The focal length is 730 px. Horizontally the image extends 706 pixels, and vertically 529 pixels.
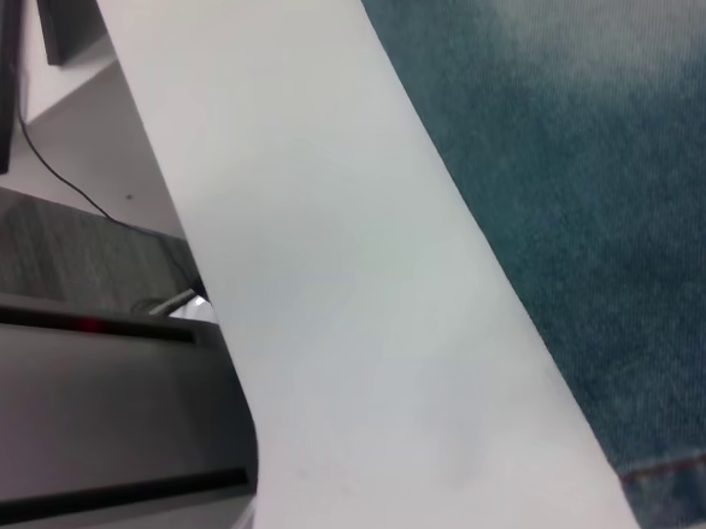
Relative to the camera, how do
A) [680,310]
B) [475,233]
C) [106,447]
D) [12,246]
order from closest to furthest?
[680,310] < [475,233] < [106,447] < [12,246]

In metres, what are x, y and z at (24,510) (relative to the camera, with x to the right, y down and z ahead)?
(-0.204, 0.153, 0.463)

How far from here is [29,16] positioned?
0.682m

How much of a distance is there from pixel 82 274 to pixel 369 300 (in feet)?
4.051

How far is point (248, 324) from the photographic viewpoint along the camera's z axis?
28.7cm

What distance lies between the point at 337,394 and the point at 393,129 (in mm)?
99

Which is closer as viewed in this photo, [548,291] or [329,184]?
[548,291]

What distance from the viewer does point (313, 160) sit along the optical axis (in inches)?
11.16

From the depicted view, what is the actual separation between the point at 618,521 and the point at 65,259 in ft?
4.468

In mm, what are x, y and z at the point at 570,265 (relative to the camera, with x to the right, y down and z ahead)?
(68, 0, 228)

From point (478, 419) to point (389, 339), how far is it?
1.65 inches

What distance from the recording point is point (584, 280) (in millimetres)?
225

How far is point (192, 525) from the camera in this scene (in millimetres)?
602

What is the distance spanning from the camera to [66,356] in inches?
22.38

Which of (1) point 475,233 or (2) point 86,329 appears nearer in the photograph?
(1) point 475,233

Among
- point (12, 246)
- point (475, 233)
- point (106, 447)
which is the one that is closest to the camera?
point (475, 233)

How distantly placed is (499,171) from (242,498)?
474 mm

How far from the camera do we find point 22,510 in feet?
1.516

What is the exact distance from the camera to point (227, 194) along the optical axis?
302 millimetres

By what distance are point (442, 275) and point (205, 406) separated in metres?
0.462

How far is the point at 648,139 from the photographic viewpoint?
0.223m

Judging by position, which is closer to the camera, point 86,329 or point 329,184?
point 329,184

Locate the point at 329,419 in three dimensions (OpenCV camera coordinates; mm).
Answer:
(-8, 56, 262)
